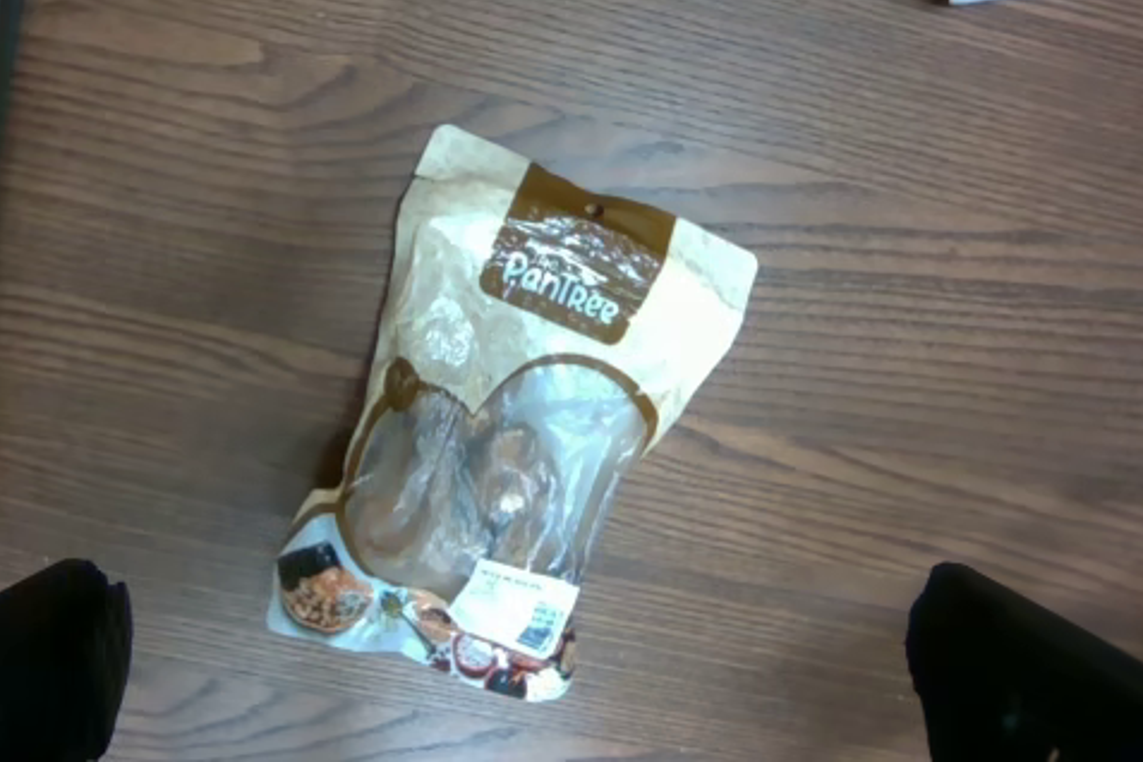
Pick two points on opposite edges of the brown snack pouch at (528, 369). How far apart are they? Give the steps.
Physical size ≈ 21.4 cm
Opposite edges: (411, 657), (598, 198)
Apparent size = √((598 - 411)² + (657 - 198)²) = 496 px
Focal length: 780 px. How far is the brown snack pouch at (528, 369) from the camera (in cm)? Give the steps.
Depth = focal length × physical size / apparent size = 780 × 21.4 / 496 = 33.7 cm
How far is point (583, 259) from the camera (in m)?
0.331
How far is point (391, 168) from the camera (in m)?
0.341
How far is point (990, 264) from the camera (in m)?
0.366
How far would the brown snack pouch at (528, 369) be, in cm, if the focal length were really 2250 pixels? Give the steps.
Depth = focal length × physical size / apparent size = 2250 × 21.4 / 496 = 97.1 cm
